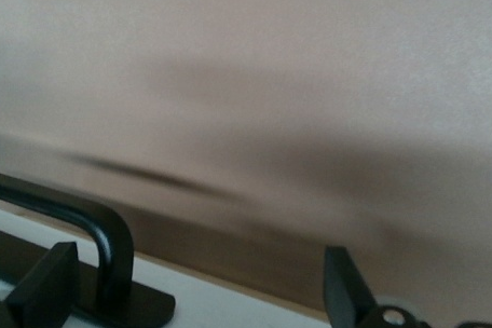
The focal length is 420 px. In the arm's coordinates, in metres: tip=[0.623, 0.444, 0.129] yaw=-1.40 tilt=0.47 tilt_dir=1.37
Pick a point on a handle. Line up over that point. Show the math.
Handle: at (18, 190)
Where the gripper would land: (298, 198)
Gap right in the image ≈ -0.083 m
Gap up in the image ≈ 0.023 m
Image right, in the arm's axes = (cos(yaw), sin(yaw)) = (cos(-1.40), sin(-1.40)) = (0.170, -0.985)
Image up, in the arm's axes = (-sin(yaw), cos(yaw)) = (0.985, 0.170)
Move = gap right × image right + gap up × image up = -0.083 × (0.170, -0.985) + 0.023 × (0.985, 0.170) = (0.009, 0.086) m
Target = tip + move = (0.623, 0.444) + (0.009, 0.086) = (0.632, 0.530) m
Distance to move = √(0.009² + 0.086²) = 0.086 m
Lined up already (within 0.02 m)? 0.086 ≥ 0.02, so no
